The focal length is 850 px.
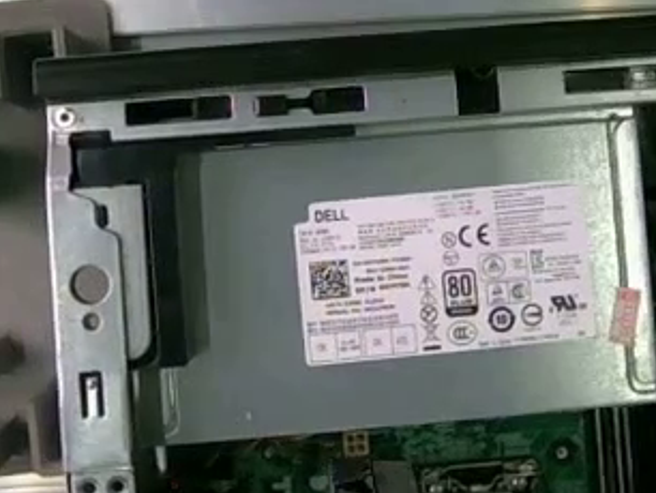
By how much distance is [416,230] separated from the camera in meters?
0.225

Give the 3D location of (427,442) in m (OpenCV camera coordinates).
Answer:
(0.042, 0.083, 0.371)

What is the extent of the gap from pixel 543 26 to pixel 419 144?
4.4cm

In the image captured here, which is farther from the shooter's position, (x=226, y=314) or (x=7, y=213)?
(x=7, y=213)

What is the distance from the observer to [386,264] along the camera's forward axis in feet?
0.738

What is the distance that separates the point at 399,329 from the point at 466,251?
27 millimetres

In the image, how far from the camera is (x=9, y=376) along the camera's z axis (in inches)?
14.75

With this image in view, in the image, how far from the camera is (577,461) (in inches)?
14.70

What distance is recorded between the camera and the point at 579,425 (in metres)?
0.372

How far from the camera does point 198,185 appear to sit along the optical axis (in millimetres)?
221

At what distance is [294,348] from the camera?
8.89 inches

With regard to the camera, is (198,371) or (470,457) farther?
(470,457)

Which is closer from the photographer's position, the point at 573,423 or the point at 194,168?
the point at 194,168

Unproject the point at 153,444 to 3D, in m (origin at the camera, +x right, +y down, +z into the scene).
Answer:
(-0.045, 0.051, 0.224)

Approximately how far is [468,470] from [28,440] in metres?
0.190

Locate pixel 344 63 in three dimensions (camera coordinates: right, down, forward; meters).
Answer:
(0.004, -0.046, 0.211)

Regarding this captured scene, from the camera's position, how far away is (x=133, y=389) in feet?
0.714

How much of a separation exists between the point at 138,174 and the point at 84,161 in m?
0.014

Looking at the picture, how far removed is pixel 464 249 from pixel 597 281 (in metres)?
0.036

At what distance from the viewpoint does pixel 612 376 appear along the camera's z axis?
22.9cm

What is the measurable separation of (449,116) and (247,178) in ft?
0.179
